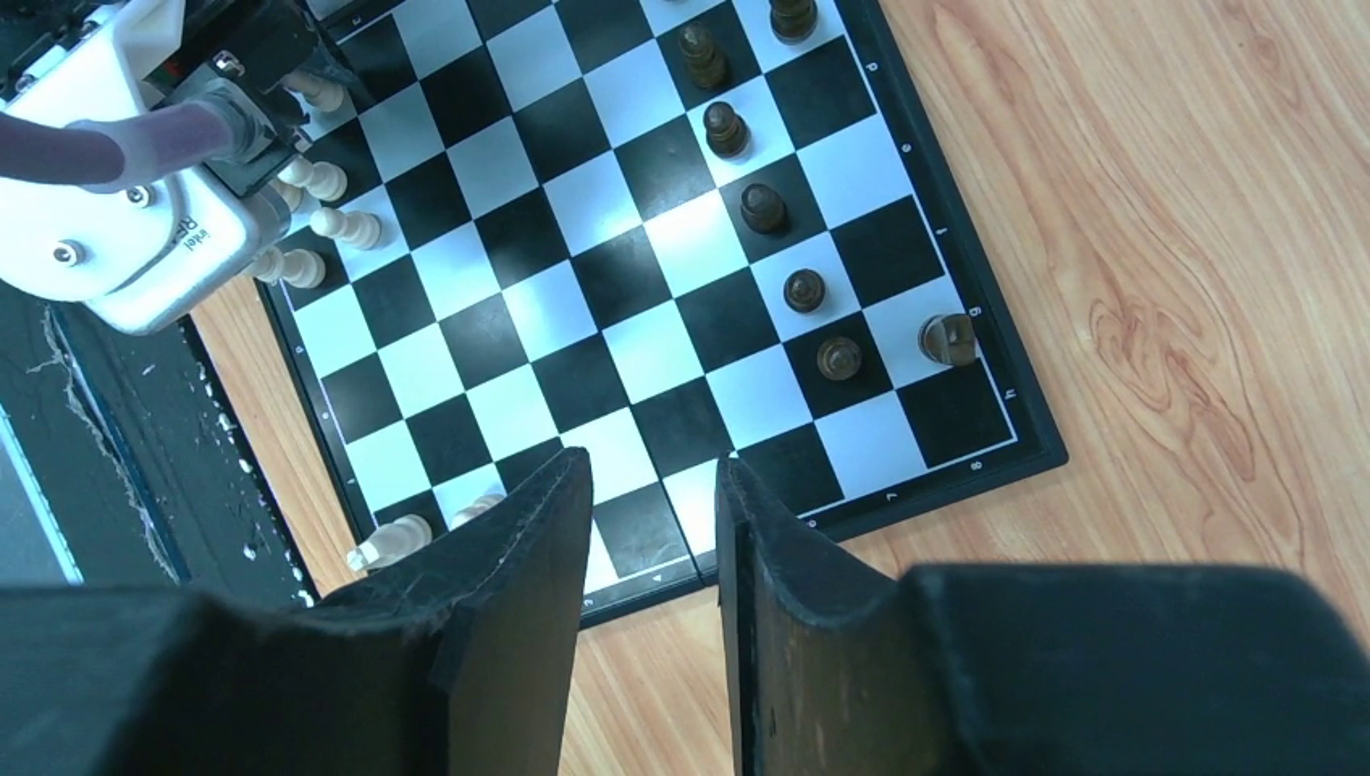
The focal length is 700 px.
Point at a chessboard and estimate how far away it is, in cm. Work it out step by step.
Pixel: (587, 311)
Edge pixels: (296, 375), (943, 158)
Apparent span = sqrt((943 - 296)**2 + (375 - 158)**2) = 682 px
Actual span ~ 28.0 cm
Depth = focal length * actual span / apparent span = 700 * 28.0 / 682 = 28.7 cm
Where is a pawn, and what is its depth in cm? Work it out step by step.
Pixel: (349, 227)
Edge pixels: (310, 217), (379, 235)
Apparent span = sqrt((379 - 310)**2 + (235 - 217)**2) = 71 px
Actual span ~ 2.7 cm
Depth = focal length * actual span / apparent span = 700 * 2.7 / 71 = 26.6 cm
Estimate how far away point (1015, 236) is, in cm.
25.7
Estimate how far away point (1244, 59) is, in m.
0.238
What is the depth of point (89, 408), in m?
0.348
